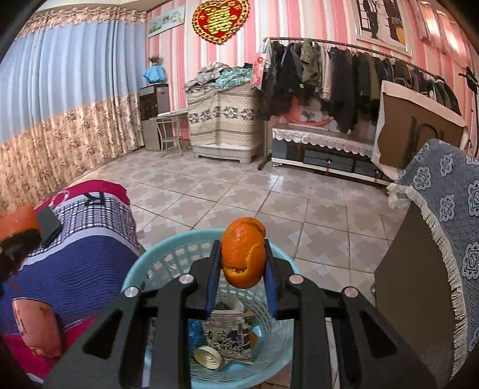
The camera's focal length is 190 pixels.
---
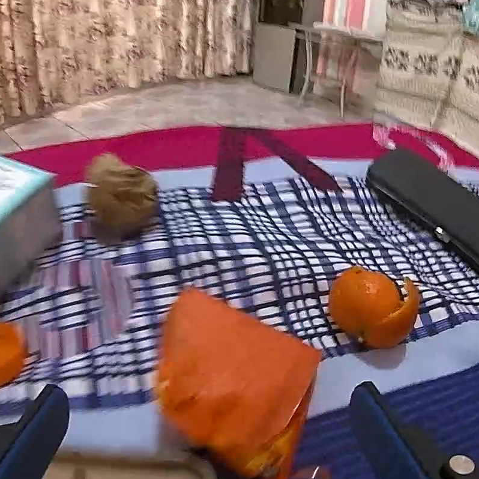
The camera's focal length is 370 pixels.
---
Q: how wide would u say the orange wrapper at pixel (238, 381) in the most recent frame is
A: Just about 64 millimeters.
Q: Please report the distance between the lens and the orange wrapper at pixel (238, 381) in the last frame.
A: It's about 136 millimeters away.
